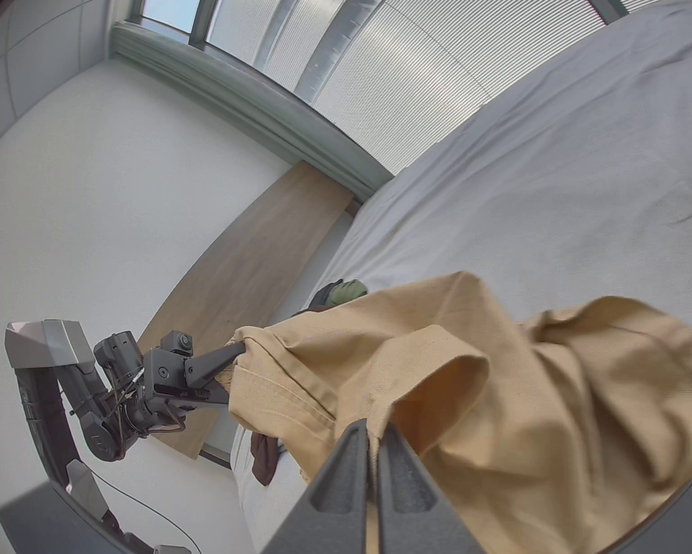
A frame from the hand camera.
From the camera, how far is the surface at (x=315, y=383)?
Around 6.5 inches
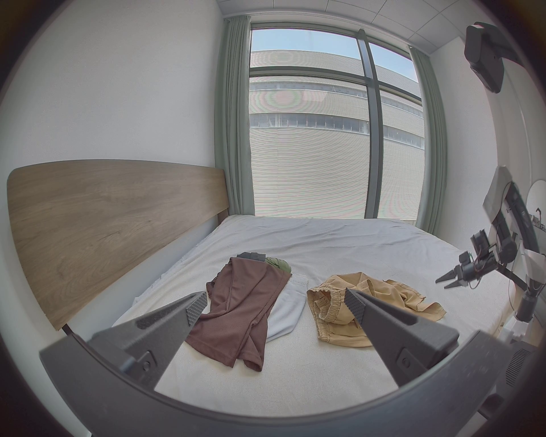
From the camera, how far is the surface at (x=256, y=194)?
Around 61.3 inches
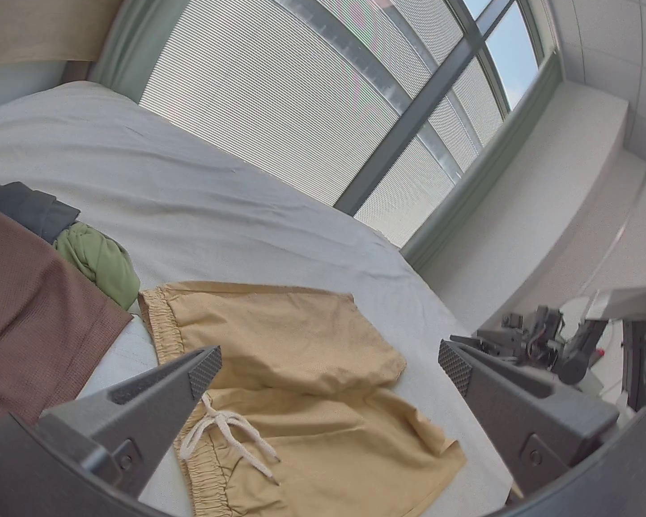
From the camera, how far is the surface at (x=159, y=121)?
Around 27.8 inches
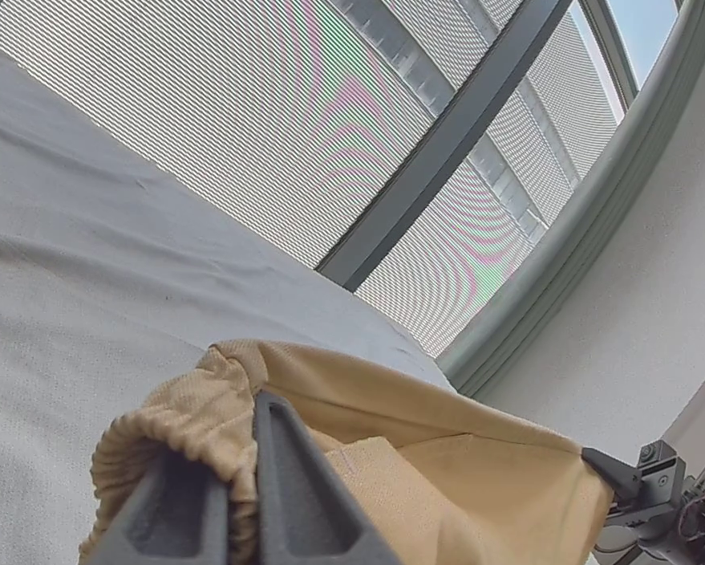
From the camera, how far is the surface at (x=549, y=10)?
Around 53.0 inches
